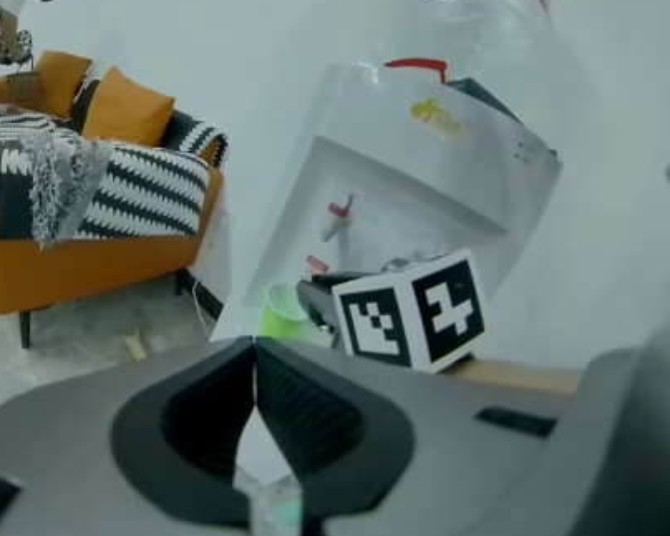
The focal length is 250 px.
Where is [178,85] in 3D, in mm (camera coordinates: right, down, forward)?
(-559, -684, 650)

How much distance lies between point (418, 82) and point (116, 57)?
1586 millimetres

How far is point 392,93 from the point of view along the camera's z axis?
241 mm

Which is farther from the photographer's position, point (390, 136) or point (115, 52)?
point (115, 52)

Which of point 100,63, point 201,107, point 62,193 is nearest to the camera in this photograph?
point 62,193

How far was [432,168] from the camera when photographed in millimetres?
257

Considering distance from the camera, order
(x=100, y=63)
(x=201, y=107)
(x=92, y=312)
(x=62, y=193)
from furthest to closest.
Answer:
1. (x=100, y=63)
2. (x=201, y=107)
3. (x=92, y=312)
4. (x=62, y=193)

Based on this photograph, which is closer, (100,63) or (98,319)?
(98,319)

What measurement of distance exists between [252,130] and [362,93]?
51.4cm

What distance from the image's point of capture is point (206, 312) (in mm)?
834

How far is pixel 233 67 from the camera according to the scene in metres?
0.585

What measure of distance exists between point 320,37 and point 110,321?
1.070 m

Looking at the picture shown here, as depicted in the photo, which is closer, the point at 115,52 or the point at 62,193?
the point at 62,193

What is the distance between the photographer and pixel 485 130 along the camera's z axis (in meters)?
0.231

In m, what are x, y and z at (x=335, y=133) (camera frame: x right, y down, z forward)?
(0.007, -0.156, 0.271)

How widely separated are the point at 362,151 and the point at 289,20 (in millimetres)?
628

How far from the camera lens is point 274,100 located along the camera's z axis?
590 mm

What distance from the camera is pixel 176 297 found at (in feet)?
2.687

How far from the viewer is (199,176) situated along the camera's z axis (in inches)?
22.57

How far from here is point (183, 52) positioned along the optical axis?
1.978ft

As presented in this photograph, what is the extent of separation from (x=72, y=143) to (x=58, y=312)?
57.6 centimetres

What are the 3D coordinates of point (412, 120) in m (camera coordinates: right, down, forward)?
(0.090, -0.152, 0.245)

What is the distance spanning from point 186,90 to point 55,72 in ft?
3.867
